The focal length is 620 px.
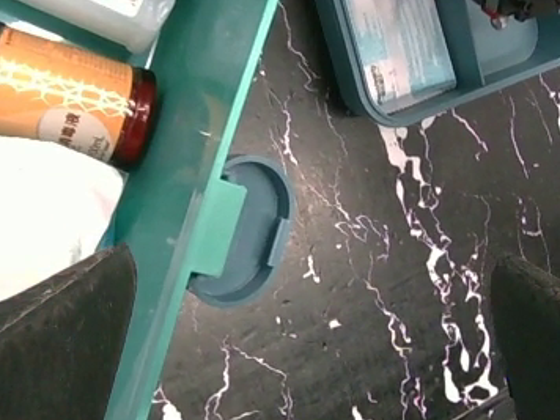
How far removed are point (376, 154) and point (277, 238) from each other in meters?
0.150

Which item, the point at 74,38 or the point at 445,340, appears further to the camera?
the point at 445,340

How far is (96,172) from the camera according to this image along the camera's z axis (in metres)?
0.215

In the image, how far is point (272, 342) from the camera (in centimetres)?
32.6

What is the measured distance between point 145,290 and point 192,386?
13.0 centimetres

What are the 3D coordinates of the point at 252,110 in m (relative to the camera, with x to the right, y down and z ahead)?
(-0.013, -0.049, 0.306)

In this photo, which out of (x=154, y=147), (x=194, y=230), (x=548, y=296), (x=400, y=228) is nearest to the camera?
(x=548, y=296)

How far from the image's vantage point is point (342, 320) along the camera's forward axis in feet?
1.123

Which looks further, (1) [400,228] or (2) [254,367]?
(1) [400,228]

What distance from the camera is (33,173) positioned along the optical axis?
20.5 centimetres

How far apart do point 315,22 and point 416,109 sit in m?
0.072

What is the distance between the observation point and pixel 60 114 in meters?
0.227

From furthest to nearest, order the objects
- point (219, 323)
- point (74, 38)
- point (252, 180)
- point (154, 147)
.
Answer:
point (219, 323)
point (74, 38)
point (154, 147)
point (252, 180)

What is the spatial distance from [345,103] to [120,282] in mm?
208

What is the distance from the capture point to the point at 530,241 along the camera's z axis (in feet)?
1.288

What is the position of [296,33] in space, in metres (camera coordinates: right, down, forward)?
(0.009, -0.089, 0.309)

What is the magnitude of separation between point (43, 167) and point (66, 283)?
101 millimetres

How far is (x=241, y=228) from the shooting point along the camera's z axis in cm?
20.0

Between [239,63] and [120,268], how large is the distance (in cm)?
7.0

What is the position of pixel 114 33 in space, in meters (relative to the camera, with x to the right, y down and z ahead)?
(-0.065, -0.069, 0.243)

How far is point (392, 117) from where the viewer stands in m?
0.323

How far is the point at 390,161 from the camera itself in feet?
1.122
